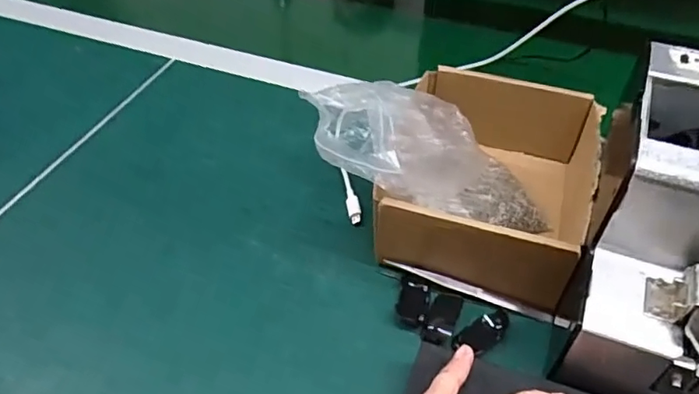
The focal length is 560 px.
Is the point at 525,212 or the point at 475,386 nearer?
the point at 475,386

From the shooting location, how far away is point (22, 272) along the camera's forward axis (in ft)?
1.38

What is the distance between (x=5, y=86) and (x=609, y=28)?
0.85 meters

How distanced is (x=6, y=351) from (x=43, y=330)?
0.03m

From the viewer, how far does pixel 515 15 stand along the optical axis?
2.703ft

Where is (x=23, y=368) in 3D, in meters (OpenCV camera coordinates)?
(-0.220, 0.116, 0.376)

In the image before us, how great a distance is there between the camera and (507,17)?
0.83 metres

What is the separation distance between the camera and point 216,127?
0.54 metres

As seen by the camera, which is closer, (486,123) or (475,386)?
(475,386)

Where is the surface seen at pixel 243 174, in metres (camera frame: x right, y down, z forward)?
(-0.094, -0.020, 0.490)

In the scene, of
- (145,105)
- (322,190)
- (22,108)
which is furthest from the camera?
(22,108)

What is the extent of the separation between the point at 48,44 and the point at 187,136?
30.7 centimetres

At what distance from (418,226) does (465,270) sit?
5.2 cm

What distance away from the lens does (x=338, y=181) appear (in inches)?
18.65

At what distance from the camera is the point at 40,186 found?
19.11 inches

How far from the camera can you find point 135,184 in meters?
0.47

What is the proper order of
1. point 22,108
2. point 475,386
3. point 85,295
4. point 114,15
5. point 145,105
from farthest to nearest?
1. point 114,15
2. point 22,108
3. point 145,105
4. point 85,295
5. point 475,386

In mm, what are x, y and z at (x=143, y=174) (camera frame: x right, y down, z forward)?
(-180, -20, 486)

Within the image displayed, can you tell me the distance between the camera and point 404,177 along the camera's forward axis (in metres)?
0.38

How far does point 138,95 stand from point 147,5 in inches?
21.48

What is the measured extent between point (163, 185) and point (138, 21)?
27.37 inches

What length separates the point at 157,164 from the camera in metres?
0.50

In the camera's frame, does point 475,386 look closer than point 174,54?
Yes
